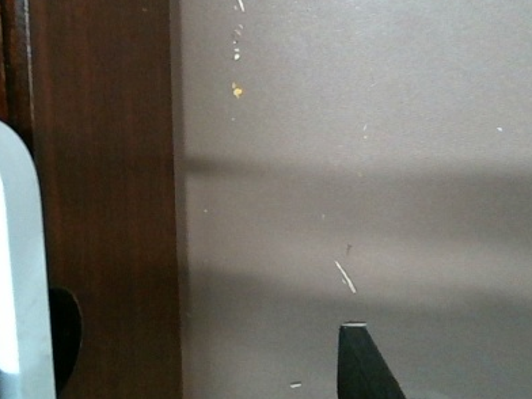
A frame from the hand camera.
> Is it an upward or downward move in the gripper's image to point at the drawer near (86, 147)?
up
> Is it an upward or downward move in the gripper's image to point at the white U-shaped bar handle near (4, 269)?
up
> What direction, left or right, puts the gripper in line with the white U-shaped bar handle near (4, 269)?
left
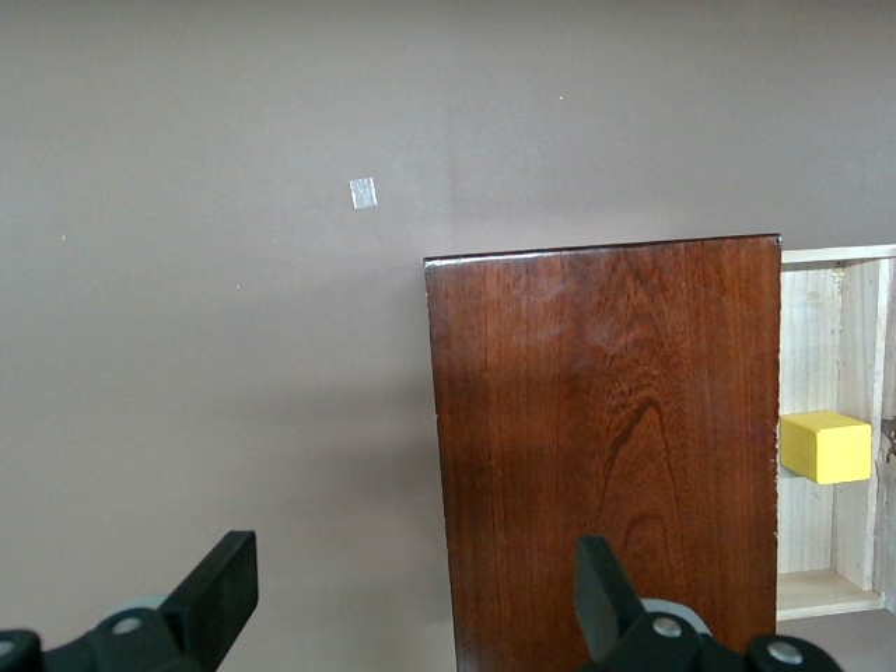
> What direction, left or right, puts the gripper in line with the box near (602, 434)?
right
